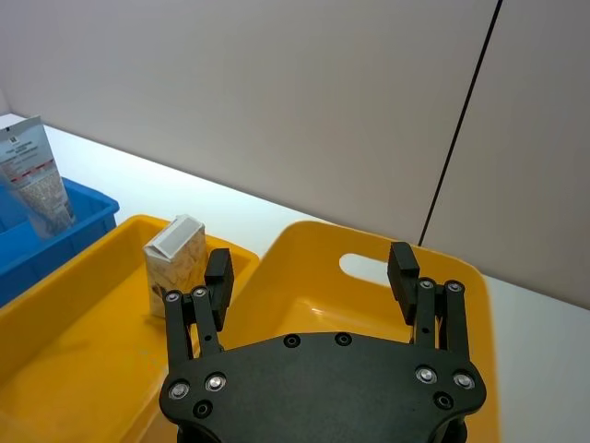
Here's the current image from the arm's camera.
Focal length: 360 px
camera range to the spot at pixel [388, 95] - 45.6 cm
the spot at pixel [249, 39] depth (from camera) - 49.7 cm
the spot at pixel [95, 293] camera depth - 41.2 cm
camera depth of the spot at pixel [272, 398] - 10.1 cm
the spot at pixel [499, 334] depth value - 44.0 cm
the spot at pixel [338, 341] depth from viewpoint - 12.1 cm
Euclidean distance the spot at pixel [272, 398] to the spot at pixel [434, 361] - 5.1 cm
